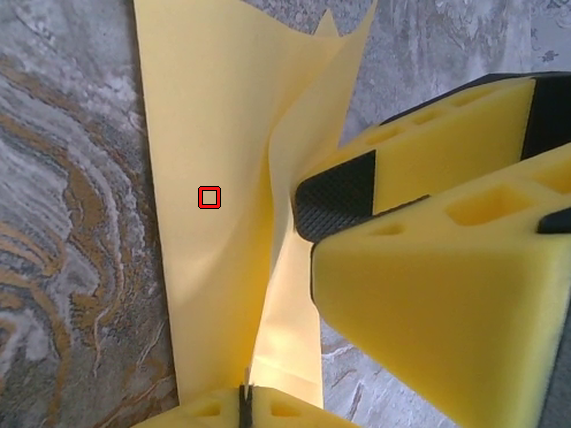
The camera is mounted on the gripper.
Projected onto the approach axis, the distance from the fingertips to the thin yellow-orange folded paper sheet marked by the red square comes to 19 millimetres.
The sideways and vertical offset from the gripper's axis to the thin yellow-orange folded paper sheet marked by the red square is 7 millimetres to the left and 40 millimetres up.
